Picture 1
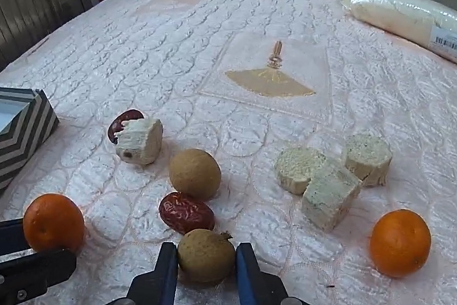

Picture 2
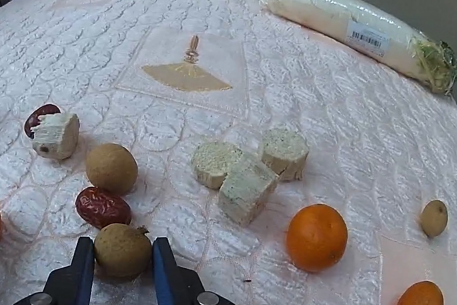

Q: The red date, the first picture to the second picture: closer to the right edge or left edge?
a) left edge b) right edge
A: a) left edge
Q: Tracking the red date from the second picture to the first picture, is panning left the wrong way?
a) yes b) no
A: a) yes
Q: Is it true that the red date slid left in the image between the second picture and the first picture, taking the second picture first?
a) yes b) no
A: b) no
